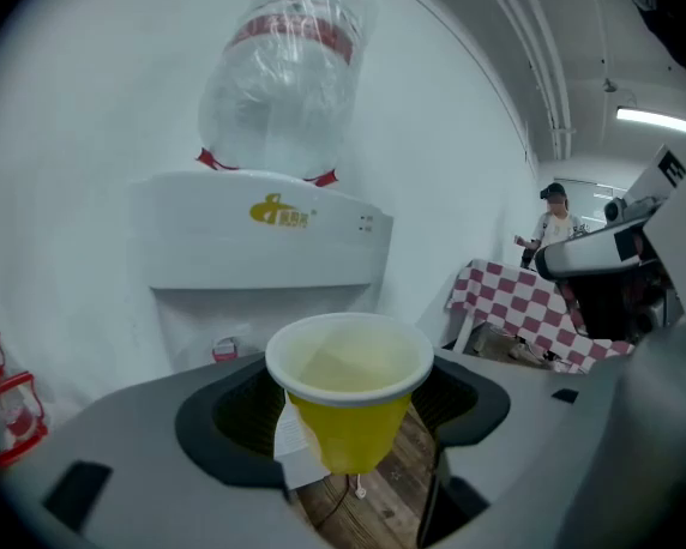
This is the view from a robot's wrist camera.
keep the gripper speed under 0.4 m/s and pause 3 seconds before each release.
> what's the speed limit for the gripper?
0.4 m/s
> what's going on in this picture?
a gripper is holding a yellow cup in front of a white water dispenser, with a person and a cloth-covered table in the background.
> What's the depth of pixel (227,152) in this frame? I need it in cm. Return JSON.
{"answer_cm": 18.2}
> Who's farther from the camera here, pixel (385,221) or pixel (383,201)? Return JSON.
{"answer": "pixel (383,201)"}
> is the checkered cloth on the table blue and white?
no, the checkered cloth is dark red and white.
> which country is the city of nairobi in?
kenya
> Distance of the point near (224,350) from the lens? I need it in cm. Return JSON.
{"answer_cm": 14.4}
